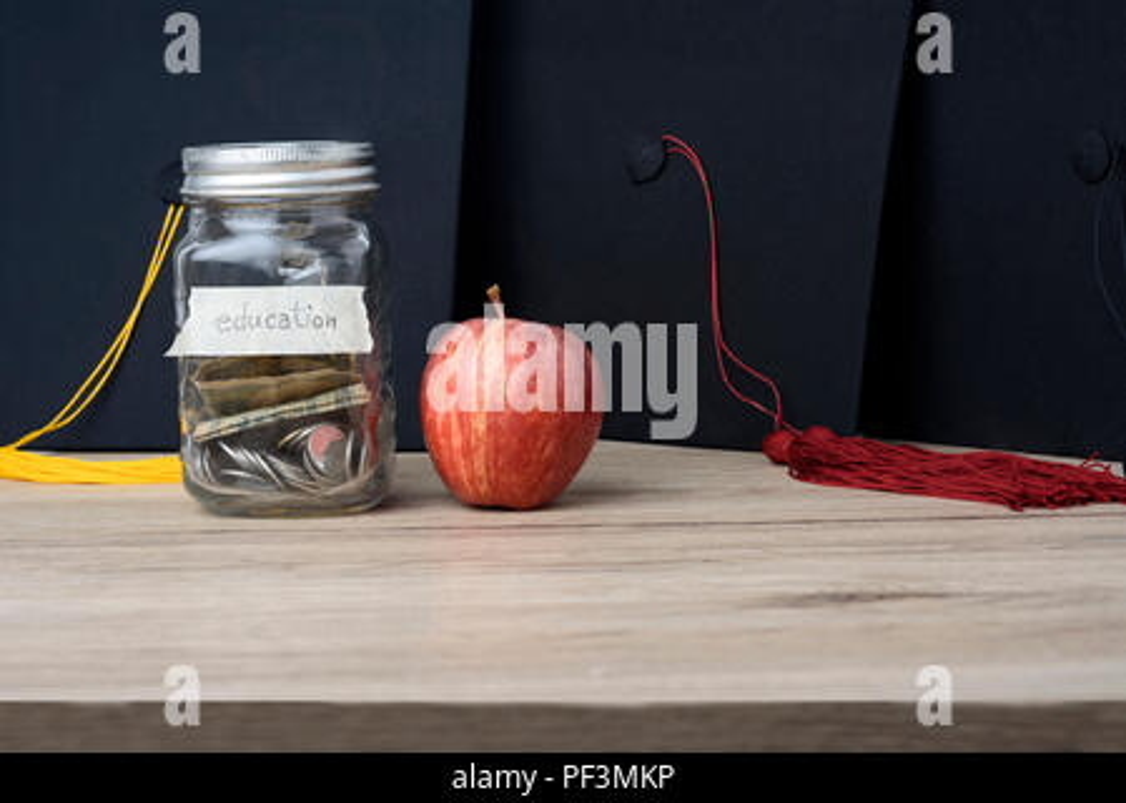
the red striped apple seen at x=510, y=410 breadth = 0.065m
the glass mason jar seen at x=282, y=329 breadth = 0.077m
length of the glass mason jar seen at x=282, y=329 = 0.134m
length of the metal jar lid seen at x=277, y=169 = 0.069m
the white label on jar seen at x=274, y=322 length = 0.066m
